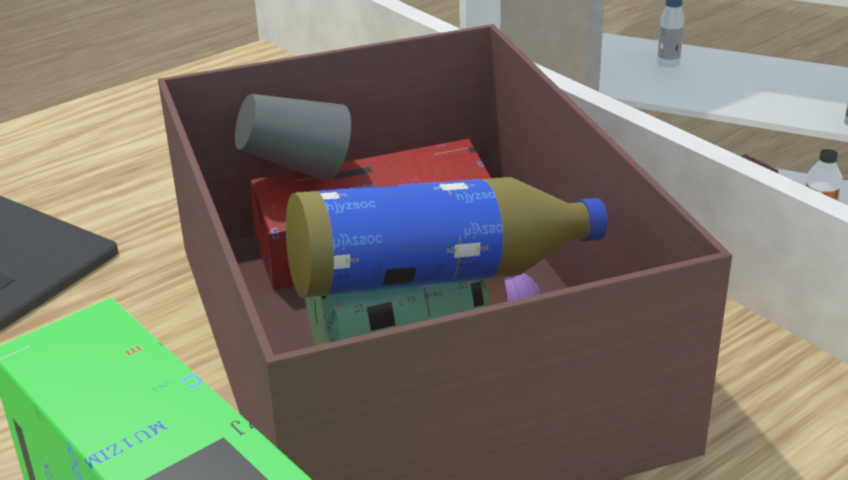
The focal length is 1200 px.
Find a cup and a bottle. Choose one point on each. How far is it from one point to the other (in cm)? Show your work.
Cup: pixel (295, 133), depth: about 97.1 cm
Bottle: pixel (428, 234), depth: about 78.5 cm
Difference across the image: about 13.5 cm
Depth difference = 97.1 - 78.5 = 18.6 cm
Distance = sqrt(difference across the image^2 + depth difference^2) = sqrt(13.5^2 + 18.6^2) = 23.0 cm
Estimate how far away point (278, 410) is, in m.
0.70
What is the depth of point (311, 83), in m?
1.04
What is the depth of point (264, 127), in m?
0.96
